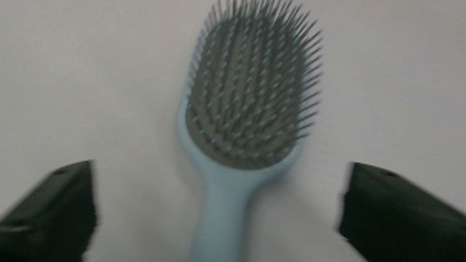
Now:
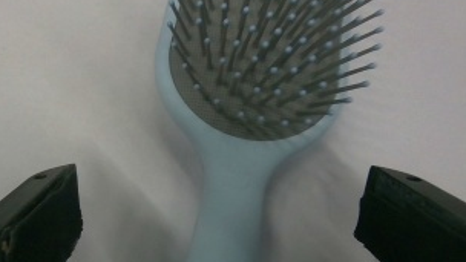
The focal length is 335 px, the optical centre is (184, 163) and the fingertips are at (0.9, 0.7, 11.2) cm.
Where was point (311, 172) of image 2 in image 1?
[283, 198]
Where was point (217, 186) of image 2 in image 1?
[213, 200]
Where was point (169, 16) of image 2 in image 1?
[186, 90]
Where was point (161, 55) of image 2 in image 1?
[180, 114]
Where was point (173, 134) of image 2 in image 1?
[186, 166]
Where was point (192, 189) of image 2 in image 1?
[196, 206]
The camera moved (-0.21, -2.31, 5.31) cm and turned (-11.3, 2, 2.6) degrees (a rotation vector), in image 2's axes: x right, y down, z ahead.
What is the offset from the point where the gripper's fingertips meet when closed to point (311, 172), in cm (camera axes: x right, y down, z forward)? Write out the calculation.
In image 1: (283, 198)
Lens distortion: small
Without the rotation = (283, 198) rotated by (11.3, -2, -2.6) degrees = (270, 127)
Parallax in y = 127 - 172 = -45 px
Pixels from centre = 127 - 163 = -36 px
Depth = (focal length × move down - pixels from centre × move ahead) / parallax = (335 × (-2.31) - (-36) × 5.31) / (-45) = (-773.85 - (-191.16)) / (-45) = -582.69 / (-45) = 12.9 cm
Right of the camera = (x - centre x) × depth / focal length = (311 - 184) × 12.9 / 335 = 4.9 cm
Down from the camera = (y - centre y) × depth / focal length = (172 - 163) × 12.9 / 335 = 0.3 cm
Offset = (right, down, depth) - fingertips = (4.9, 0.3, 12.9) - (0.9, 0.7, 11.2) = (4.0, -0.4, 1.7) cm
If I closed now, would that point be between the fingertips? no
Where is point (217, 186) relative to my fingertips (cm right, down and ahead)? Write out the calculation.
In image 1: (213, 200)
Lens distortion: small
Without the rotation = (213, 200) rotated by (11.3, -2, -2.6) degrees = (201, 133)
Parallax in y = 133 - 186 = -53 px
Pixels from centre = 133 - 163 = -30 px
Depth = (focal length × move down - pixels from centre × move ahead) / parallax = (335 × (-2.31) - (-30) × 5.31) / (-53) = (-773.85 - (-159.3)) / (-53) = -614.55 / (-53) = 11.6 cm
Right of the camera = (x - centre x) × depth / focal length = (217 - 184) × 11.6 / 335 = 1.1 cm
Down from the camera = (y - centre y) × depth / focal length = (186 - 163) × 11.6 / 335 = 0.8 cm
Offset = (right, down, depth) - fingertips = (1.1, 0.8, 11.6) - (0.9, 0.7, 11.2) = (0.2, 0.1, 0.4) cm
If I closed now, would that point be between the fingertips? yes
